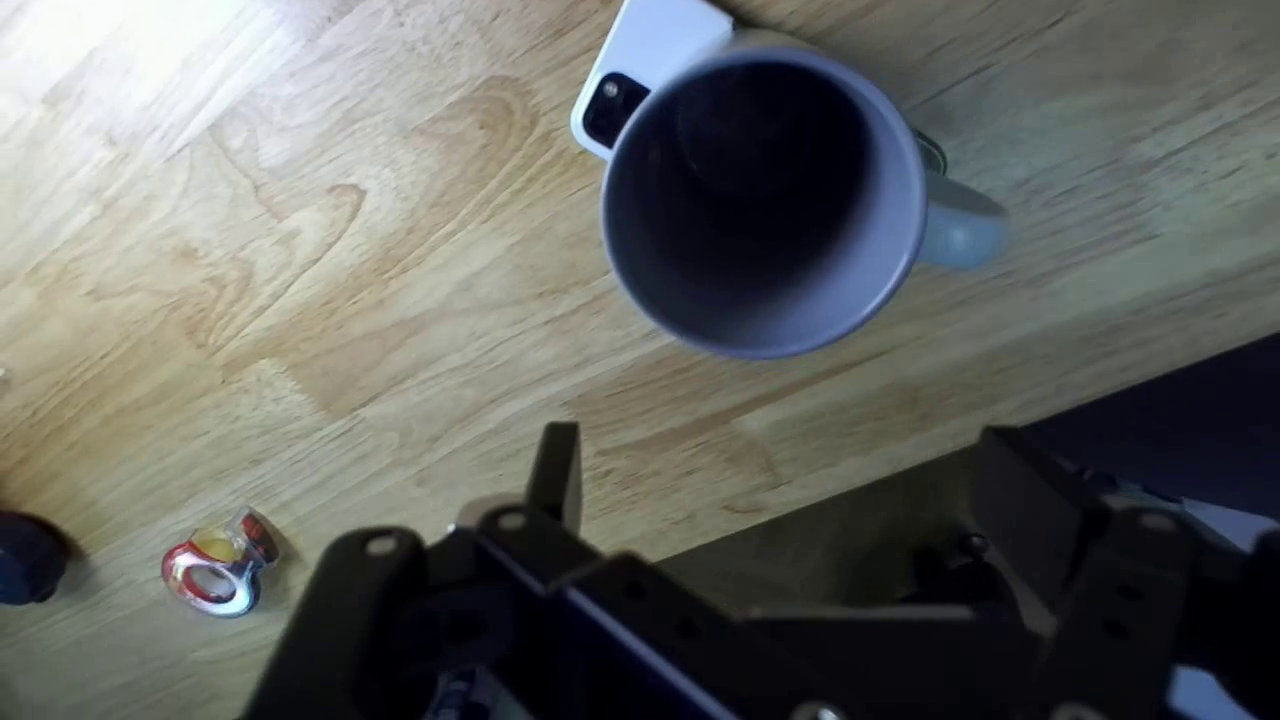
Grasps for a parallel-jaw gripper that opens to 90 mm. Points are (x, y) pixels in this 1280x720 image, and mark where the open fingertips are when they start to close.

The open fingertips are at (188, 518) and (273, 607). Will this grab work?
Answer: Yes

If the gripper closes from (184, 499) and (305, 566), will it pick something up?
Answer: No

